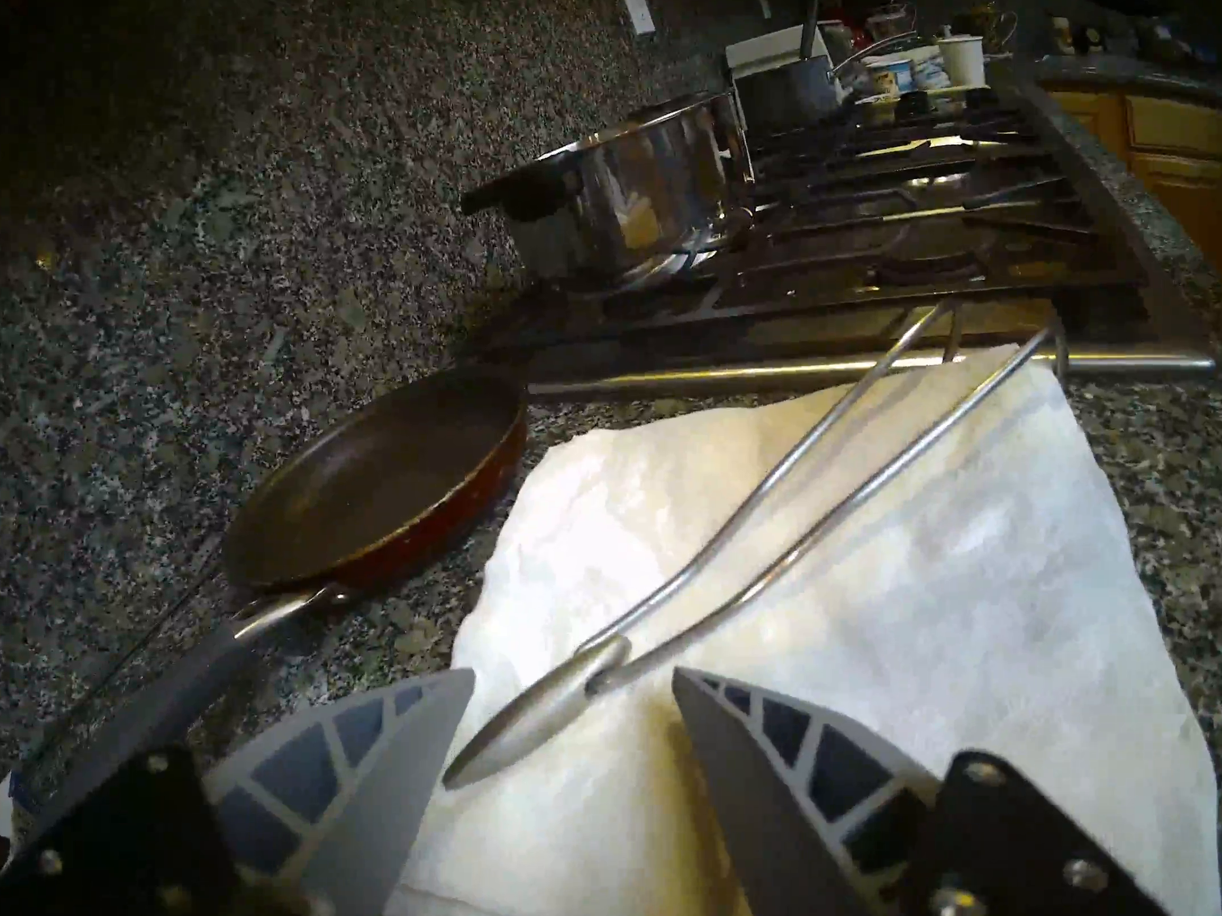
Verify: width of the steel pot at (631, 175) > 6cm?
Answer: Yep.
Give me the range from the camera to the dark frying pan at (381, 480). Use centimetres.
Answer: 36.5cm.
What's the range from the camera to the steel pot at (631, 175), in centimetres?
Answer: 33.4cm.
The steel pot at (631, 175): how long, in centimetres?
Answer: 17.9cm.
